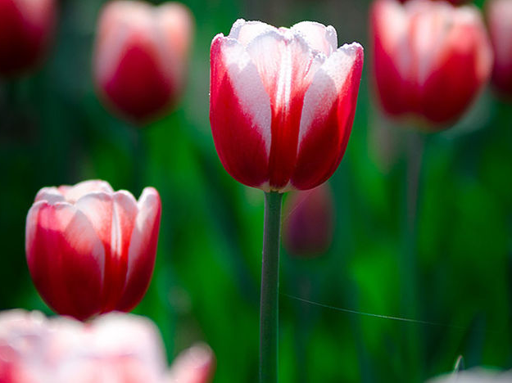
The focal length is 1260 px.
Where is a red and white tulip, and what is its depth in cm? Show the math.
Position in the image: (282, 103)
Edge pixels: (275, 190), (290, 28)
Size in the image = √((290 − 275)² + (190 − 28)²) = 163 px
Physical size ≈ 5.9 cm
Depth = focal length × physical size / size in the image = 1260 × 5.9 / 163 = 45.6 cm
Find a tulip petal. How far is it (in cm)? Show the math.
Position in the image: (283, 92)
Edge pixels: (282, 187), (285, 29)
Size in the image = √((285 − 282)² + (187 − 29)²) = 158 px
Physical size ≈ 5.8 cm
Depth = focal length × physical size / size in the image = 1260 × 5.8 / 158 = 46.3 cm
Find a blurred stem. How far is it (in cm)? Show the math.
Position in the image: (411, 246)
Edge pixels: (411, 379), (414, 131)
Size in the image = √((414 − 411)² + (379 − 131)²) = 248 px
Physical size ≈ 11.8 cm
Depth = focal length × physical size / size in the image = 1260 × 11.8 / 248 = 60.0 cm
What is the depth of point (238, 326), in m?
0.73
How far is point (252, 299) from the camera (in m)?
0.74
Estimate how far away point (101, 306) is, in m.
0.48
